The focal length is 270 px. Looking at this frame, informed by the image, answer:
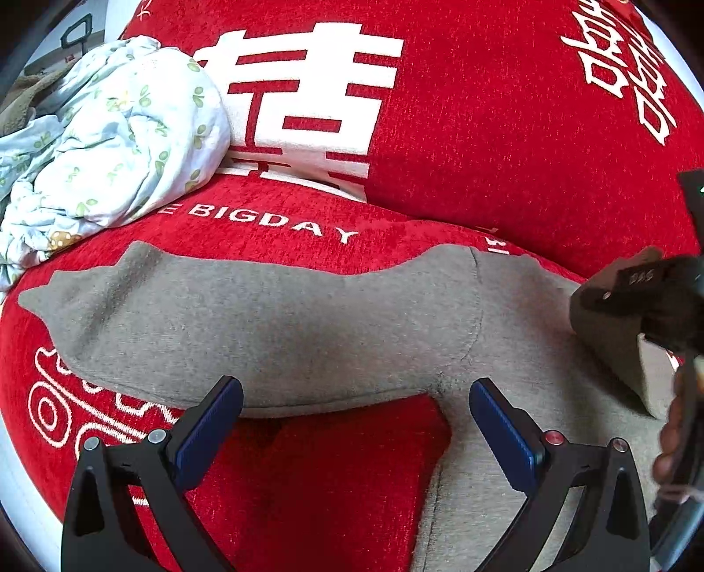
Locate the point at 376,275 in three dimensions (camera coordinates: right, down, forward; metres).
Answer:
(0.021, -0.024, 0.255)

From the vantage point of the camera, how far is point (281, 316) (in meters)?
0.19

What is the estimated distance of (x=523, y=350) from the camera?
186 millimetres

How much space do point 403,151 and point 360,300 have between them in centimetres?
20.4

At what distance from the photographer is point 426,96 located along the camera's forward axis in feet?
0.85

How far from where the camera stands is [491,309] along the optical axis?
0.21 meters

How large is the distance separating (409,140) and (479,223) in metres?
0.15

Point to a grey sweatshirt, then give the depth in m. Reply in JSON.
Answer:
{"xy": [286, 317], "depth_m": 0.194}

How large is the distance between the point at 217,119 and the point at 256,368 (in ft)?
1.04

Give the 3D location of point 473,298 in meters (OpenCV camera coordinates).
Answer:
(0.103, -0.001, 0.219)

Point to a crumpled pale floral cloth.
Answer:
[123,132]

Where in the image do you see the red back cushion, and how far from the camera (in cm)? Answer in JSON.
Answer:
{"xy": [506, 132], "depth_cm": 24.4}

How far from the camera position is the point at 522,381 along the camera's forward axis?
0.16 m

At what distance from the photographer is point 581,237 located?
10.92 inches

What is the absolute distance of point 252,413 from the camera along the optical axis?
14.0 centimetres

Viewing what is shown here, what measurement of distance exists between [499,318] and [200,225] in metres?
0.30

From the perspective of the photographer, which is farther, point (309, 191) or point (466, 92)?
point (309, 191)

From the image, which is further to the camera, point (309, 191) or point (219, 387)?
point (309, 191)

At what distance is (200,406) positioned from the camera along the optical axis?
8.0cm

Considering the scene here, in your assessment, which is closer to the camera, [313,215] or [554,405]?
[554,405]
